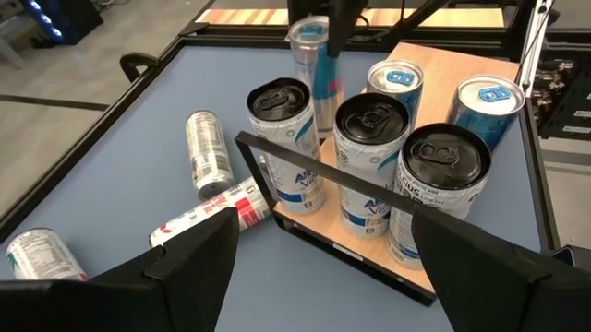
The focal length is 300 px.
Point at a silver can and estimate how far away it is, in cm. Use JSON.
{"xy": [40, 257], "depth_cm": 35.8}
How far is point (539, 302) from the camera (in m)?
0.06
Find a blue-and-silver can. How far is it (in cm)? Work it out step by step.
Location: (489, 101)
Opposite edges: (458, 88), (511, 122)
Apparent size = √((511 − 458)² + (122 − 88)²) = 63 px
True size ≈ 4.9 cm
Depth = focal length × true size ÷ apparent size = 300 × 4.9 ÷ 63 = 23.3 cm
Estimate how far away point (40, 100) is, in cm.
240.3
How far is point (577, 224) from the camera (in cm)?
111.8
